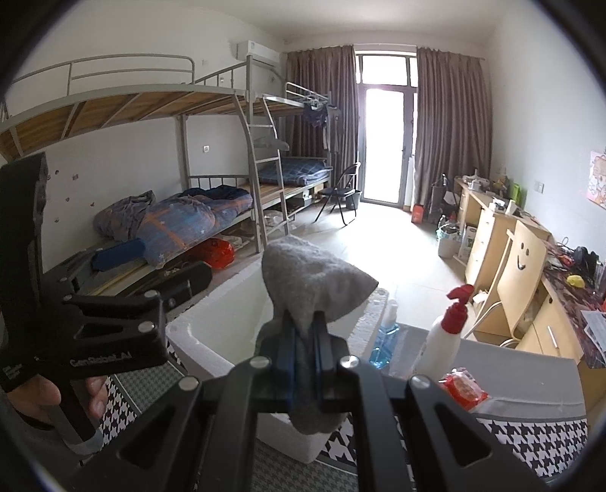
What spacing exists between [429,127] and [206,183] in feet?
10.243

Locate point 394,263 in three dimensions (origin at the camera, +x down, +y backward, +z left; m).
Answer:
(0.055, -2.059, -0.854)

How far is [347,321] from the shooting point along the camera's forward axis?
0.819 feet

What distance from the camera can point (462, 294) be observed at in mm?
183

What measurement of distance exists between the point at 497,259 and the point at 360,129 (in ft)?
9.367

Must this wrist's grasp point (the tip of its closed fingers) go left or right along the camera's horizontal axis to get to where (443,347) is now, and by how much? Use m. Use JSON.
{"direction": "right", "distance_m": 0.149}

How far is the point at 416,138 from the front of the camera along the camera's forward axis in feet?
9.256

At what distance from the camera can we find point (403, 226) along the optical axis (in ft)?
9.370

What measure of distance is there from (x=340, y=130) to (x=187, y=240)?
2.982 m

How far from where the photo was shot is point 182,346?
0.176 m

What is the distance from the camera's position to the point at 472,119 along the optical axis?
2.221m

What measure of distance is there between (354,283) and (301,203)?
10.186 feet

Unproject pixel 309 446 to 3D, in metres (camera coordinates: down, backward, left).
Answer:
(0.145, -0.136, -0.005)

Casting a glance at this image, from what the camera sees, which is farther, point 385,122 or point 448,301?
point 385,122

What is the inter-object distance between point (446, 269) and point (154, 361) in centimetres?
236.4

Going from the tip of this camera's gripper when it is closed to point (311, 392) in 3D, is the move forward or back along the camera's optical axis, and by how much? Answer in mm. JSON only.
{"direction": "back", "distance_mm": 45}

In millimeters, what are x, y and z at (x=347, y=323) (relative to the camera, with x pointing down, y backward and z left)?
(73, -250, -49)

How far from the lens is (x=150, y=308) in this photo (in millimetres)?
92

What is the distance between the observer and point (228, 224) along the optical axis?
1692mm

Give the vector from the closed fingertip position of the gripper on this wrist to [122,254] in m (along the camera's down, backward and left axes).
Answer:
(-0.040, -0.036, 0.166)

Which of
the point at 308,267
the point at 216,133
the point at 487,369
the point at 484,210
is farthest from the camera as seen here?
the point at 216,133

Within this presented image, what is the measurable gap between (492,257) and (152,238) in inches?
87.05

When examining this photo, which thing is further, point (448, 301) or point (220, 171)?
point (220, 171)

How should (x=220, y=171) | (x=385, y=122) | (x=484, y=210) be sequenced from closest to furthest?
(x=484, y=210), (x=220, y=171), (x=385, y=122)

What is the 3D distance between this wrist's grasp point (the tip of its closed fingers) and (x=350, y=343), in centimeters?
7.6

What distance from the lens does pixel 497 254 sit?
123.2 cm

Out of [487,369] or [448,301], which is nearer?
[487,369]
